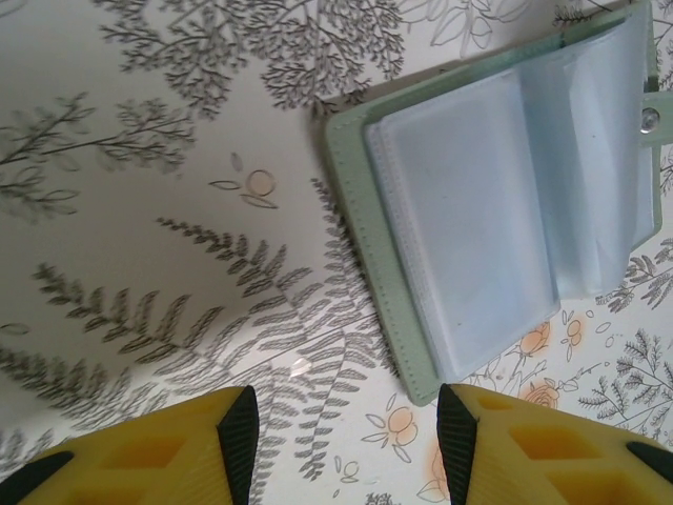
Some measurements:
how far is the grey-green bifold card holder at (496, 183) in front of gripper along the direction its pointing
6.5cm more.
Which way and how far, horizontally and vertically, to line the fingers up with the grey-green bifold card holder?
Correction is 5.1cm right and 3.3cm up.
